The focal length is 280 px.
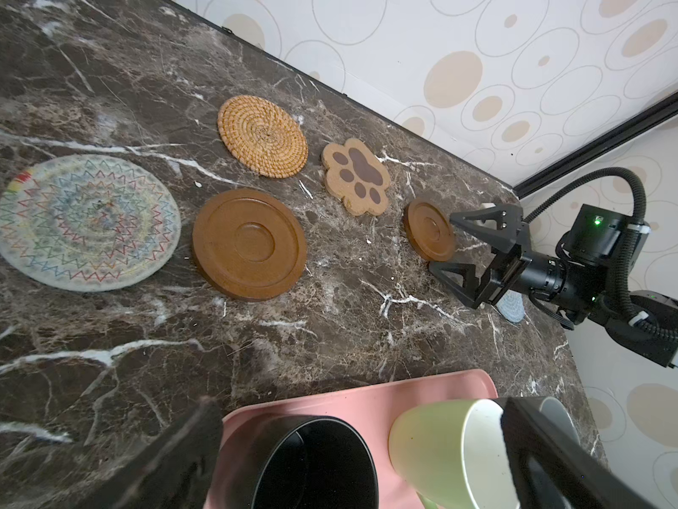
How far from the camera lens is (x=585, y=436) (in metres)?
0.503

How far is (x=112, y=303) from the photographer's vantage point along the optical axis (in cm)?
22.8

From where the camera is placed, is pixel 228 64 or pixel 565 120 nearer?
pixel 228 64

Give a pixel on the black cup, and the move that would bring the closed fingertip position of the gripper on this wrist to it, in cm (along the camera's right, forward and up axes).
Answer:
(311, 463), offset (-2.9, 14.6, -11.1)

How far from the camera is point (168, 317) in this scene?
0.242 metres

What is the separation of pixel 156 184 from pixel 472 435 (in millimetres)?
357

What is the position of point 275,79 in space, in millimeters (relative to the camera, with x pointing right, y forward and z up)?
(-85, 399, 223)

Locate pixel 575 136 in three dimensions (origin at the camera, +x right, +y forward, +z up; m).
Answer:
(0.563, 0.630, 0.262)

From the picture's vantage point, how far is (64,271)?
216 millimetres

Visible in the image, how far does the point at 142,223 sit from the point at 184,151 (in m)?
0.086

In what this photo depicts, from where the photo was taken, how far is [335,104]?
1.481 feet

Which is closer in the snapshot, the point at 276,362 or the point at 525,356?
the point at 276,362

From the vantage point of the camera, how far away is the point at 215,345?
251 mm

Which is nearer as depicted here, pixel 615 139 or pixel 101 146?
pixel 101 146

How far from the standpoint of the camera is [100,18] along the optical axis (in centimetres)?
30.2

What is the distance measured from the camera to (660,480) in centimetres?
50.0

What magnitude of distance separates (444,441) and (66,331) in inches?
11.32

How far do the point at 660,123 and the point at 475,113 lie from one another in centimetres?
40.8
